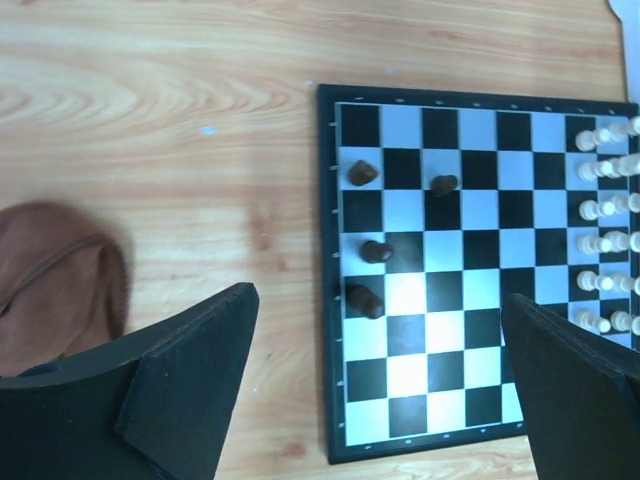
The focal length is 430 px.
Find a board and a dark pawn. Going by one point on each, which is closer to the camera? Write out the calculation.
Board: at (420, 382), depth ≈ 33.4 cm
Dark pawn: at (376, 252), depth ≈ 29.8 cm
Comparison: 29.8 < 33.4
Closer: dark pawn
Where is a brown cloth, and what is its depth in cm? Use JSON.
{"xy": [37, 304], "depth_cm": 24.8}
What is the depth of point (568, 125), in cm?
36.1
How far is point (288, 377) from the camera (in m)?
0.33
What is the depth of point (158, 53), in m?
0.30
